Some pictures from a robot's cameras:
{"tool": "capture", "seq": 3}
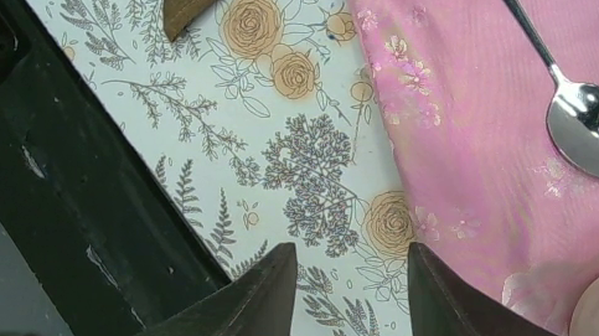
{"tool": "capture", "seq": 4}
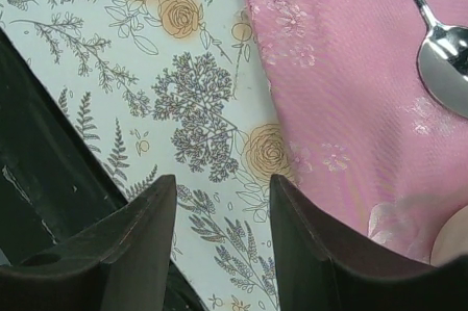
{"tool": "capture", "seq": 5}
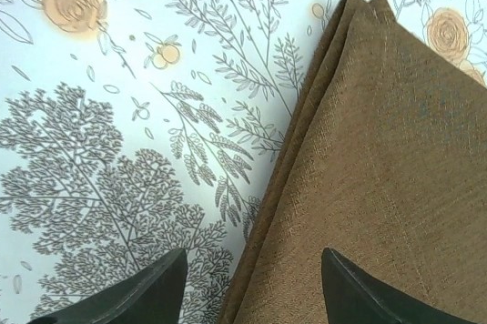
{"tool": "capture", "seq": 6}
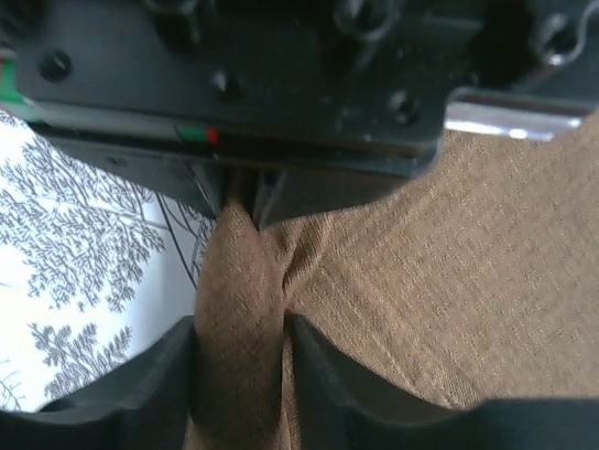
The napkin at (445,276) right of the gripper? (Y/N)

Y

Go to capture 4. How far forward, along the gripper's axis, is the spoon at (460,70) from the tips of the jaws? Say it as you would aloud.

seventy-one millimetres

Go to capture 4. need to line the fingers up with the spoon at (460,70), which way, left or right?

right

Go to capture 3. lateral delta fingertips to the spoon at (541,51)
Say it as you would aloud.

right ninety-five millimetres

